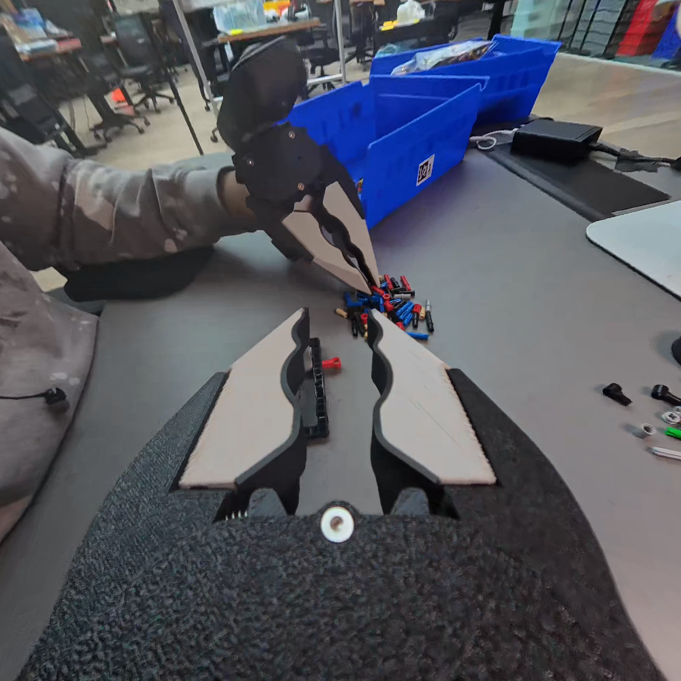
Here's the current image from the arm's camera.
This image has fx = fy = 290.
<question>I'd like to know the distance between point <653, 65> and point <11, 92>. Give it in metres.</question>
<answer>around 5.995 m</answer>
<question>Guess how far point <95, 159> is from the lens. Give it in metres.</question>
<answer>around 3.107 m</answer>
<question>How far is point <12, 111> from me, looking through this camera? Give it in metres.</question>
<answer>around 2.392 m</answer>
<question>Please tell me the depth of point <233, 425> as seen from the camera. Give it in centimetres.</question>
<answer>around 7.5 cm</answer>
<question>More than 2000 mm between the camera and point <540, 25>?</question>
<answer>yes</answer>
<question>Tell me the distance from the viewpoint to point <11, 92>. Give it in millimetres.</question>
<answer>around 2195 mm</answer>
